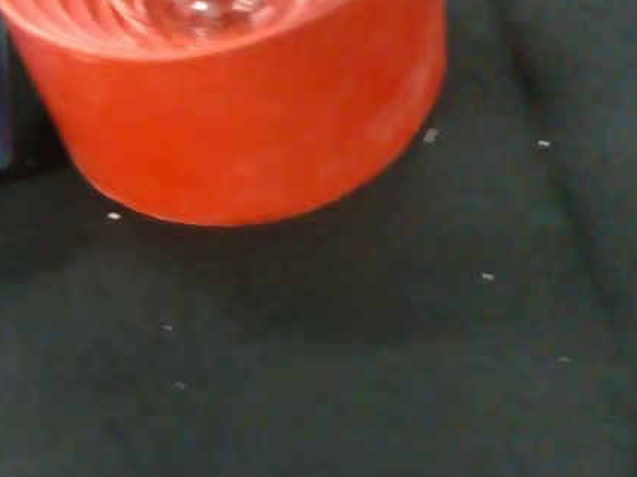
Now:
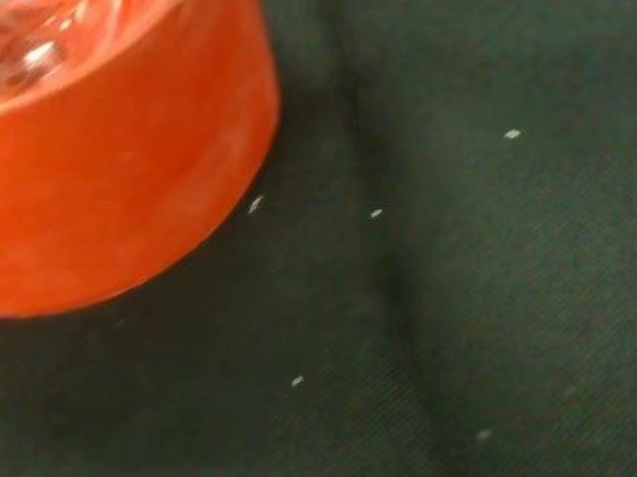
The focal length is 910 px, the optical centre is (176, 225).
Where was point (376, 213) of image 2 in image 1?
[543, 143]
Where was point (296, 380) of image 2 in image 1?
[484, 276]
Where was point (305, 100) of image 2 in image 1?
[469, 49]
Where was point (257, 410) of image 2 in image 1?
[453, 300]
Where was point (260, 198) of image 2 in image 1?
[435, 130]
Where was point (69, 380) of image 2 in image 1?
[282, 275]
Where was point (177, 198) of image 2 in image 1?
[376, 124]
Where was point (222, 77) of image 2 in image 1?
[424, 21]
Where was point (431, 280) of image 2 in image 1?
[597, 198]
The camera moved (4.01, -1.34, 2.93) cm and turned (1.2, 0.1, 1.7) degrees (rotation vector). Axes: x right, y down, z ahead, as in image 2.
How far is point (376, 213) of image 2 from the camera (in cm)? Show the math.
Same point in image 1: (543, 143)
Lens distortion: small
With the camera's turn undone = (543, 143) rotated by (-1.2, -0.1, -1.7) degrees = (538, 151)
Parallax in x = 538 - 376 = 162 px
Pixels from centre = 538 - 176 = 362 px
Depth = (focal length * move right - pixels from centre * move ahead) / parallax = (910 * 4.01 - 362 * 2.93) / 162 = (3649.1 - 1060.66) / 162 = 2588.44 / 162 = 16.0 cm
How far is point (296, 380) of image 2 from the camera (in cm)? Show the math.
Same point in image 1: (484, 276)
Lens distortion: small
With the camera's turn undone = (484, 276) rotated by (-1.2, -0.1, -1.7) degrees = (484, 286)
Parallax in x = 484 - 296 = 188 px
Pixels from centre = 484 - 176 = 308 px
Depth = (focal length * move right - pixels from centre * move ahead) / parallax = (910 * 4.01 - 308 * 2.93) / 188 = (3649.1 - 902.44) / 188 = 2746.66 / 188 = 14.6 cm
